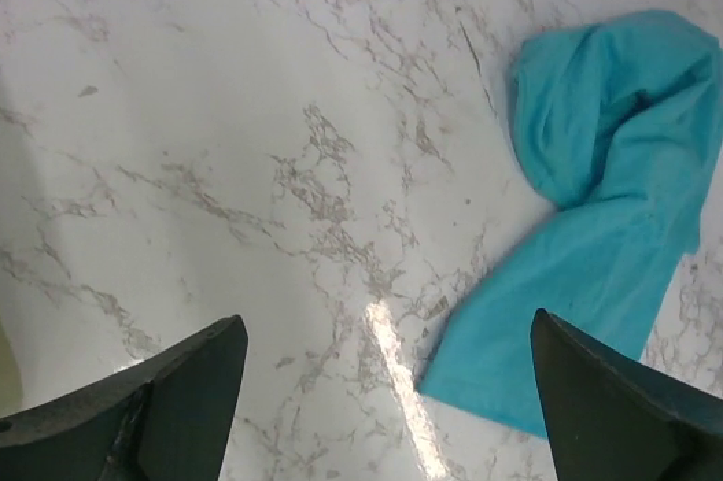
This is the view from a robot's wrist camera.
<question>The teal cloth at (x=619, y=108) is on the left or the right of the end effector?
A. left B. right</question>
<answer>B. right</answer>
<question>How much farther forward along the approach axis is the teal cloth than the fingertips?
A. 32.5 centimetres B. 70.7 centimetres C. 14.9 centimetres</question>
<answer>A. 32.5 centimetres</answer>
